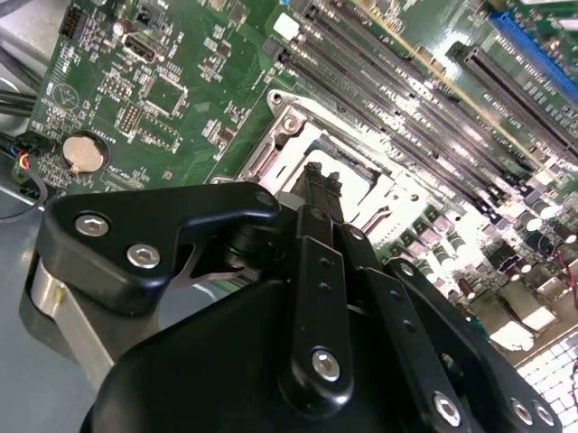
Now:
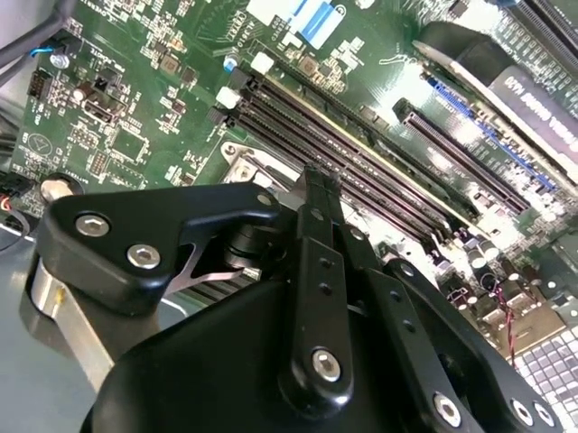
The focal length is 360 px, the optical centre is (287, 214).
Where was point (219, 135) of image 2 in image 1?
[266, 82]
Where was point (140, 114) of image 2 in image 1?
[181, 58]
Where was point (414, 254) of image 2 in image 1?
[465, 218]
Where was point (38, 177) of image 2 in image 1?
[59, 136]
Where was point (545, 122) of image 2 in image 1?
out of view
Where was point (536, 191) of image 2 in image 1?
out of view
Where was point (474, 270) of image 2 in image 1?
[529, 234]
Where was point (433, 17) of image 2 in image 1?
out of view
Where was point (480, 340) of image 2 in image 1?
on the gripper
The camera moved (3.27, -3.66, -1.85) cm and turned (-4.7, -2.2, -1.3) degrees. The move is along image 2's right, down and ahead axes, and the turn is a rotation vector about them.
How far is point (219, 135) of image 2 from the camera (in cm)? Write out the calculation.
Same point in image 1: (266, 82)
Lens distortion: small
Corrected for the turn = (266, 82) rotated by (4.7, 2.2, 1.3) degrees = (283, 47)
Parallax in y = 47 − 135 = -88 px
Pixels from centre = 47 − 214 = -167 px
Depth = (focal length × move down − pixels from centre × move ahead) / parallax = (360 × (-3.66) − (-167) × (-1.85)) / (-88) = (-1317.6 − 308.95) / (-88) = -1626.55 / (-88) = 18.5 cm
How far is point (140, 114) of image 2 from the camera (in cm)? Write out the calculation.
Same point in image 1: (181, 58)
Lens distortion: small
Corrected for the turn = (181, 58) rotated by (4.7, 2.2, 1.3) degrees = (196, 21)
Parallax in y = 21 − 114 = -93 px
Pixels from centre = 21 − 214 = -193 px
Depth = (focal length × move down − pixels from centre × move ahead) / parallax = (360 × (-3.66) − (-193) × (-1.85)) / (-93) = (-1317.6 − 357.05) / (-93) = -1674.65 / (-93) = 18.0 cm
